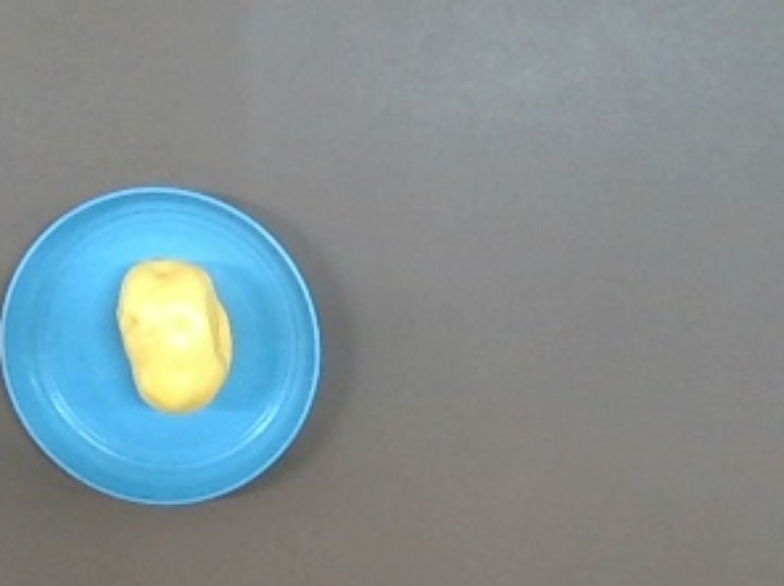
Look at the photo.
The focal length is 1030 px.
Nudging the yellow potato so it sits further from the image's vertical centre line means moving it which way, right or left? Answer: left
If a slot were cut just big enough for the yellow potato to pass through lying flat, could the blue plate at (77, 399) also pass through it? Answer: no
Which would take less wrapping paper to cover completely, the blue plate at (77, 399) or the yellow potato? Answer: the yellow potato
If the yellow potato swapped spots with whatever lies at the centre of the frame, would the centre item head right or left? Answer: left
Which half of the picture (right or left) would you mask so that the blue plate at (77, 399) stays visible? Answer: right
